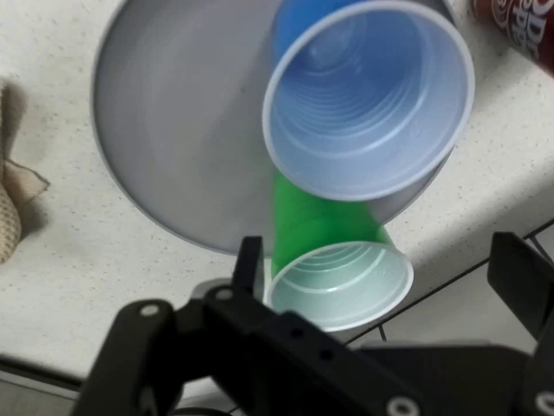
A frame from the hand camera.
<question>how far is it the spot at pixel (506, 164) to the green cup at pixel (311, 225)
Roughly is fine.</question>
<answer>Approximately 23 cm.</answer>
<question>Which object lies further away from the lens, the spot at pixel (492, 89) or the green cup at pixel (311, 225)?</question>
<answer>The spot at pixel (492, 89).</answer>
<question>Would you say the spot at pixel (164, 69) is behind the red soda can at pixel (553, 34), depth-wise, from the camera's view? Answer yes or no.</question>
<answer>Yes.</answer>
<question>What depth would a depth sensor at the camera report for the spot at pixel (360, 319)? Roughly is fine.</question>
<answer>Approximately 29 cm.</answer>
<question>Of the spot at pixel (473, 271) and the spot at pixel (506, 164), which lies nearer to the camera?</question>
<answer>The spot at pixel (506, 164).</answer>
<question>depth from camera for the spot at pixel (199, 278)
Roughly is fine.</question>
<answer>Approximately 43 cm.</answer>
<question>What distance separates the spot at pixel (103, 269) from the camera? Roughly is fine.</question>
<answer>Approximately 41 cm.</answer>
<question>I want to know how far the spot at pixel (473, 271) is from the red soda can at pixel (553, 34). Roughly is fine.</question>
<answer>Approximately 33 cm.</answer>
